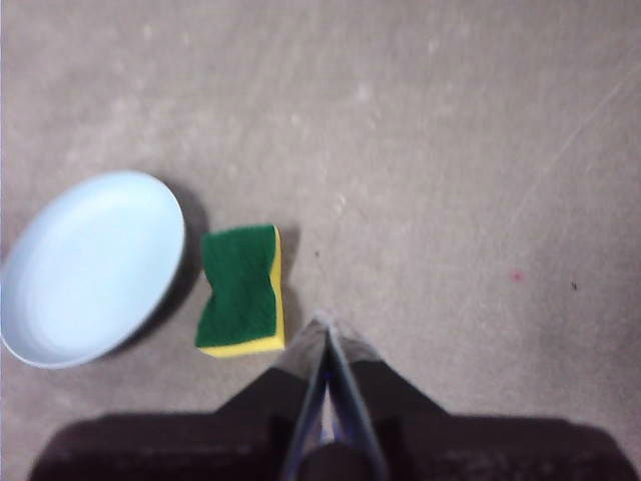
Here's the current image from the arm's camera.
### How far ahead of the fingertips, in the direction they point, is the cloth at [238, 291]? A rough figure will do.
8 inches

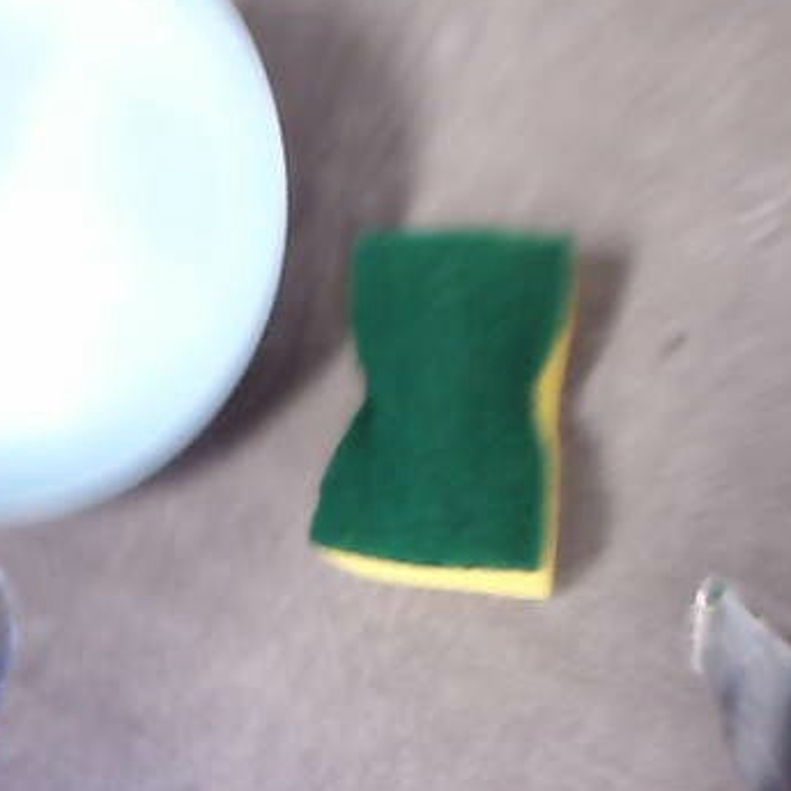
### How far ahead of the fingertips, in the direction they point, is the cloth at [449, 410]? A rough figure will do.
6 inches

